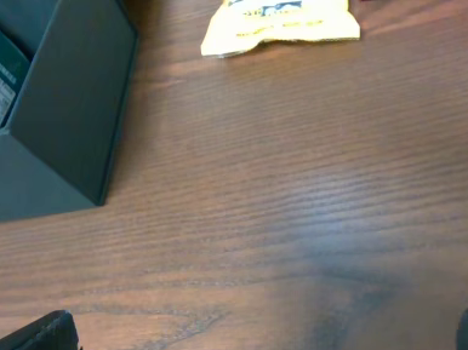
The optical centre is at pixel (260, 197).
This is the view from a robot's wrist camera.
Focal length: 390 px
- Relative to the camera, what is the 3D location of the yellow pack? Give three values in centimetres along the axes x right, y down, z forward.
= (0.9, -13.2, 27.6)
